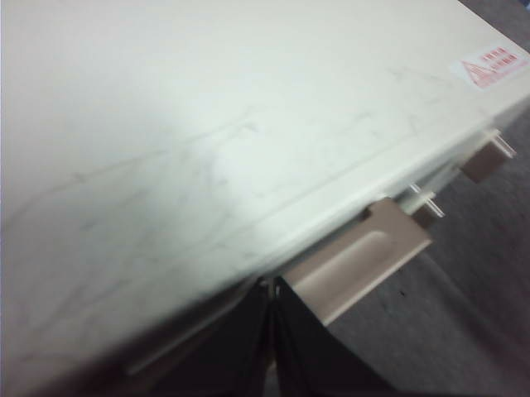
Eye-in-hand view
the beige bar handle @ (344, 269) observed depth: 0.140 m
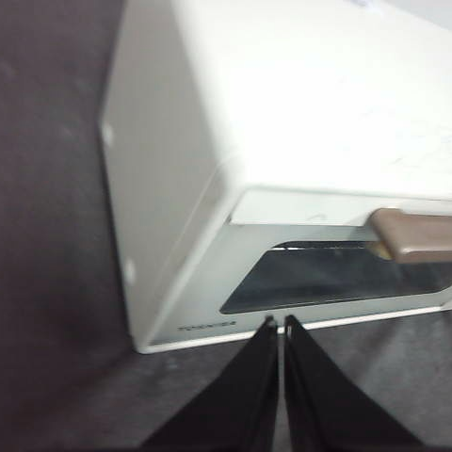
the beige bar handle @ (413, 239) observed depth: 0.205 m
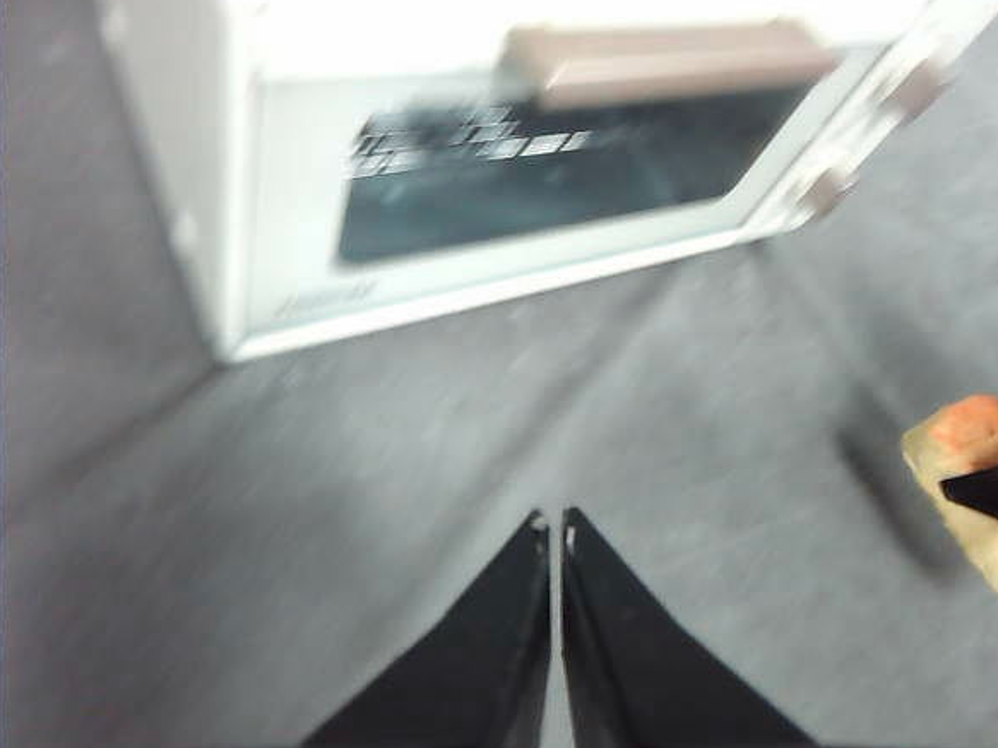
the beige bar handle @ (576, 67) observed depth: 0.239 m
